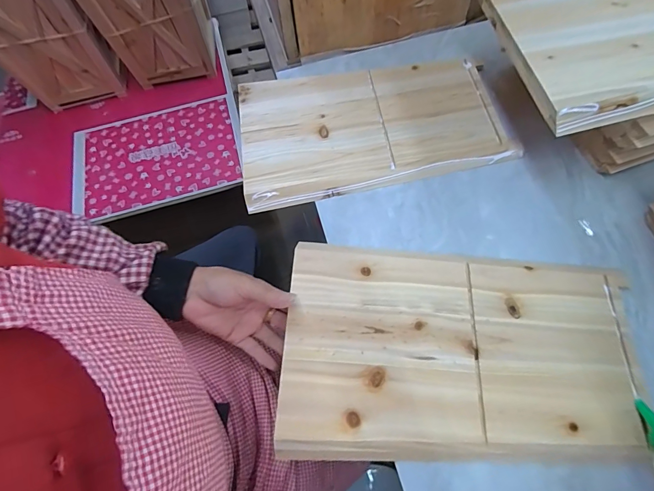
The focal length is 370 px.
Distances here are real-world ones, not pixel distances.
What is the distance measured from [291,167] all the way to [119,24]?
0.677 metres

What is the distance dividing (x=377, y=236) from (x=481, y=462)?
0.262 meters

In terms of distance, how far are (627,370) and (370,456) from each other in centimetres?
26.8

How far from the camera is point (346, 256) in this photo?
0.438 meters

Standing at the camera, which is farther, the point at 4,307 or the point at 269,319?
the point at 269,319

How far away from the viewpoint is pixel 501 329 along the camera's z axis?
0.389 metres

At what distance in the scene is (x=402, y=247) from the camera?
0.458m

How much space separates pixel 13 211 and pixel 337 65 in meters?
0.492

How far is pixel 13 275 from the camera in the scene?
0.191 metres

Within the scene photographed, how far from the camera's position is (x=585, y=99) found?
37.4 cm

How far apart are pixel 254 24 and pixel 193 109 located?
2.781ft

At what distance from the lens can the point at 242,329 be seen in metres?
0.435

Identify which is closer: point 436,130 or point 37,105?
point 436,130

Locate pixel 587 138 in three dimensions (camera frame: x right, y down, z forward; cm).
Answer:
(33.2, -13.7, 46.6)

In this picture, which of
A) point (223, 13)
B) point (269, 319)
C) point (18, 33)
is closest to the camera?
point (269, 319)

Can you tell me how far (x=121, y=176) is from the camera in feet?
2.903

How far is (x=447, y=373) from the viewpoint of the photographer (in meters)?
0.374

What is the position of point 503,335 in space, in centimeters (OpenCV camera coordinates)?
(18.6, 9.5, 38.6)

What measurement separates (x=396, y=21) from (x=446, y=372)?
1.756 ft

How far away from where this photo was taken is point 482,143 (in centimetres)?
49.3

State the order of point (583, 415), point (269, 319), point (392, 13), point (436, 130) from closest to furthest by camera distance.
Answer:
point (583, 415)
point (269, 319)
point (436, 130)
point (392, 13)

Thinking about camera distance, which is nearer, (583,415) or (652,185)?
(583,415)

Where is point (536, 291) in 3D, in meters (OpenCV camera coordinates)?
(0.231, 0.051, 0.403)
